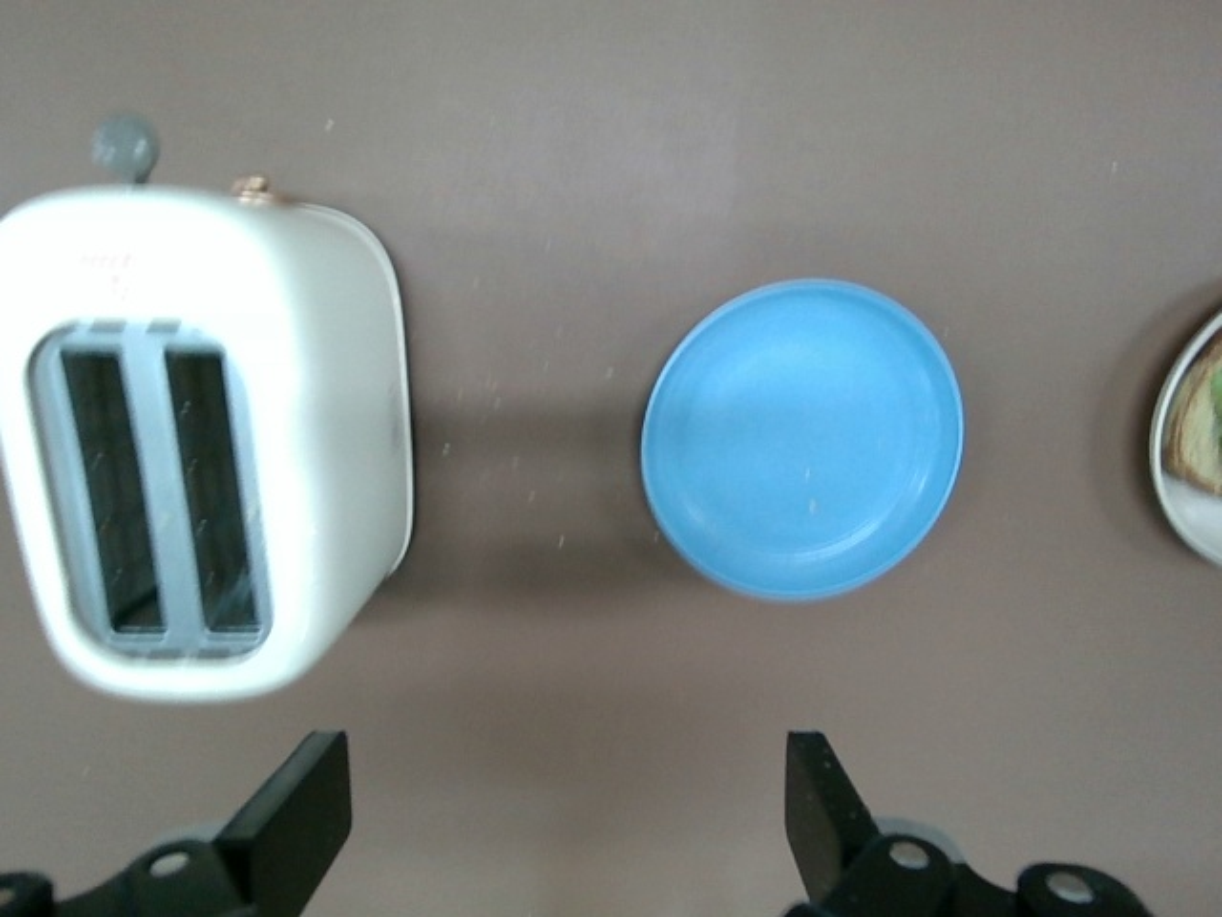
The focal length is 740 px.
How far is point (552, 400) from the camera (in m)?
0.47
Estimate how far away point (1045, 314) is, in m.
0.46
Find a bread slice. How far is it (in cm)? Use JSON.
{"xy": [1194, 421], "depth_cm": 45.9}
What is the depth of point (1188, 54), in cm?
42.4
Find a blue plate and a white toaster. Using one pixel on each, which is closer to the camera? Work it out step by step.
Blue plate: pixel (804, 438), depth ~ 47.1 cm
White toaster: pixel (205, 434), depth ~ 33.0 cm
Comparison: 33.0 < 47.1
Answer: white toaster
